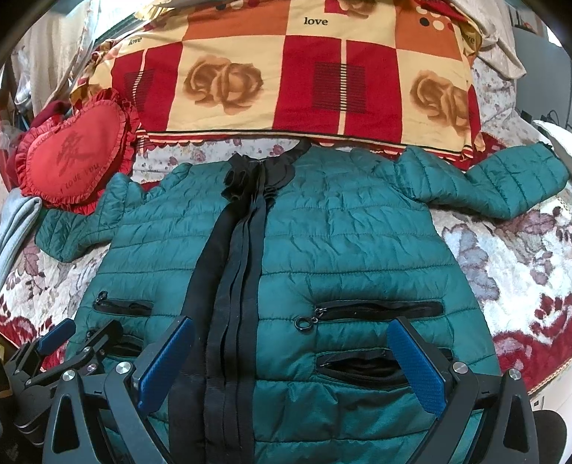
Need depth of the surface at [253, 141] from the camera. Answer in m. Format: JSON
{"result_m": 0.473}

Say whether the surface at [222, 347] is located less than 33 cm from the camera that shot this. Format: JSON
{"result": true}

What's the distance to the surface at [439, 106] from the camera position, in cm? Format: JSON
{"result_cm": 38.3}

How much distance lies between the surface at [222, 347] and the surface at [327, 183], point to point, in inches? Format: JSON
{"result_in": 9.8}

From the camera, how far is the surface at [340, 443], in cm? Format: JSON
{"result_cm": 9.8}

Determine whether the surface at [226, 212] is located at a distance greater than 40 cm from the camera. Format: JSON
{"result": false}

